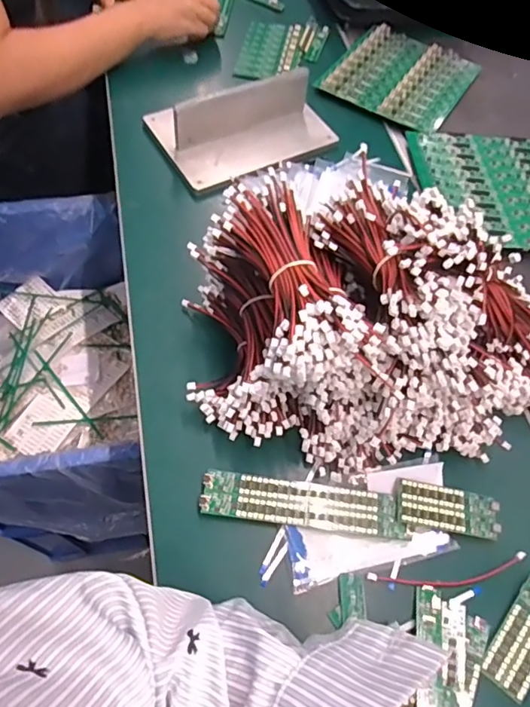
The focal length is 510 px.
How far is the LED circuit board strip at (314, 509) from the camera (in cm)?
41.7
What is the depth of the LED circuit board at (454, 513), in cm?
42.0
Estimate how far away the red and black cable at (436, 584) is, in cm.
40.4
